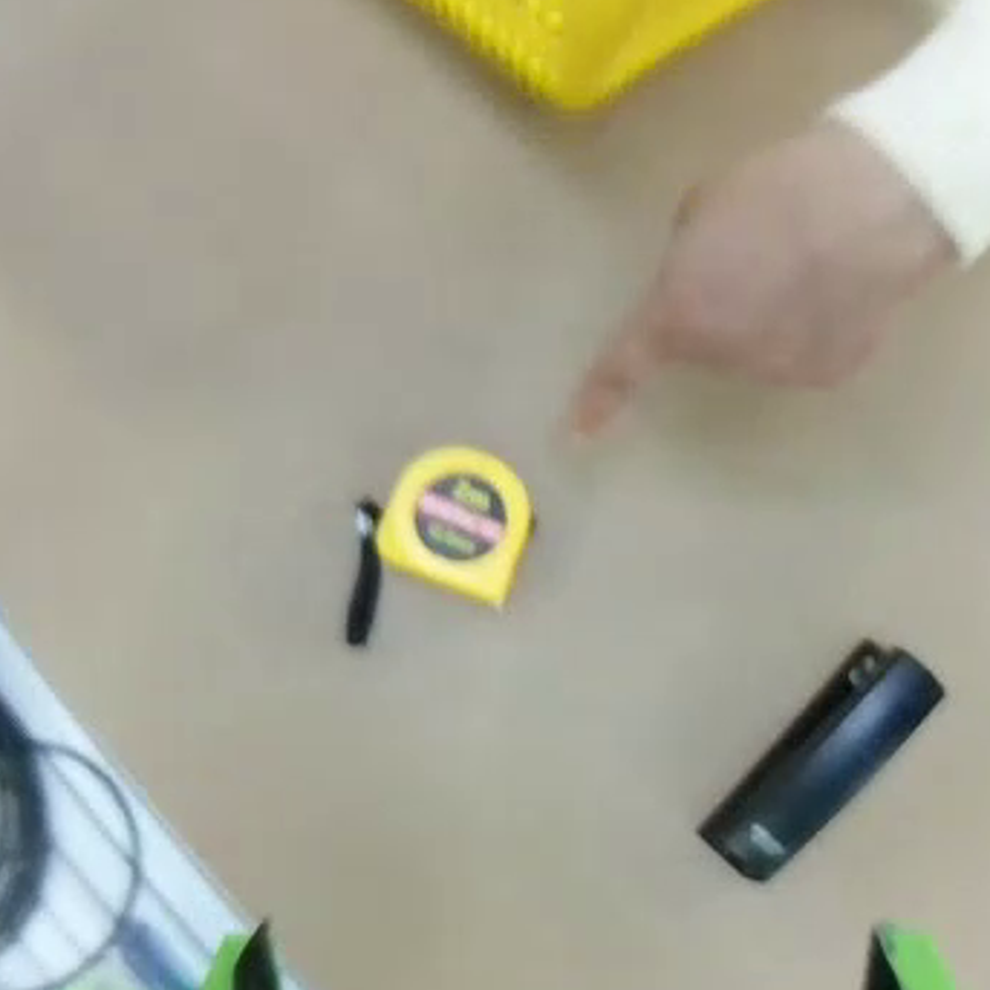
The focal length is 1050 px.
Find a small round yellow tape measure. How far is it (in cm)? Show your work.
Location: (457, 515)
Edges: (394, 492), (525, 543)
Apparent size = √((525 - 394)² + (543 - 492)²) = 141 px
True size ≈ 5.9 cm
Depth = focal length × true size / apparent size = 1050 × 5.9 / 141 = 43.9 cm
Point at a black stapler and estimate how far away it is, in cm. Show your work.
Location: (881, 694)
Edges: (734, 863), (911, 658)
Apparent size = √((911 - 734)² + (863 - 658)²) = 271 px
True size ≈ 11.1 cm
Depth = focal length × true size / apparent size = 1050 × 11.1 / 271 = 43.0 cm
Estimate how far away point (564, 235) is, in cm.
47.1
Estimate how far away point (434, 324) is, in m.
0.459
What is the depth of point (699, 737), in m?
0.453
